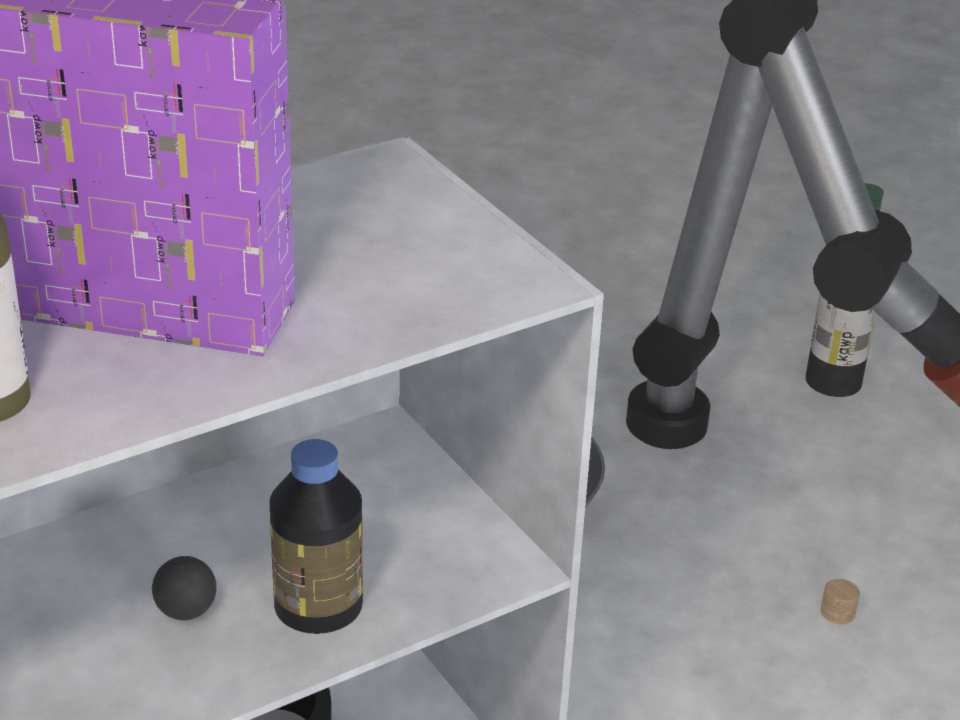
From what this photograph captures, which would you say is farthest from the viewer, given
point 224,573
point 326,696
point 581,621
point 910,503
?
point 910,503

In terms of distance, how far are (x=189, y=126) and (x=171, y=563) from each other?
341 millimetres

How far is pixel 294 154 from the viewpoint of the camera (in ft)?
7.275

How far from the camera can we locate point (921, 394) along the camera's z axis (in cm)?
182.2

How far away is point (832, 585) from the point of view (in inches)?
60.07

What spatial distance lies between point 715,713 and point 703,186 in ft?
1.552

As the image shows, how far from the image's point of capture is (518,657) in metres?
1.311

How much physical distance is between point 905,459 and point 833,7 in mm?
1153

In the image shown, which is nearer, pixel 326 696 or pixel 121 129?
pixel 121 129

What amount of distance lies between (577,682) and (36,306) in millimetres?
635

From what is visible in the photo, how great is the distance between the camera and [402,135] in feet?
7.452

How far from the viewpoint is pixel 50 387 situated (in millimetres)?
972

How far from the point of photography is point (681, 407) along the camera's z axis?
5.637 feet

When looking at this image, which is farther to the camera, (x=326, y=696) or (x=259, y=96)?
(x=326, y=696)

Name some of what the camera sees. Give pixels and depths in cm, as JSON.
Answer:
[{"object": "ball", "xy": [184, 588], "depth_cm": 113.1}, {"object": "bottle", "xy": [316, 542], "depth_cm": 110.5}]

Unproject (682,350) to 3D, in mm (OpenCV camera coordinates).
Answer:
(195, -9, 1658)

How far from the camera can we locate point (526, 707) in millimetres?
1324

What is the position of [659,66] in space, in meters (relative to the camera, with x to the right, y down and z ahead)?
(0.258, -0.422, 2.475)
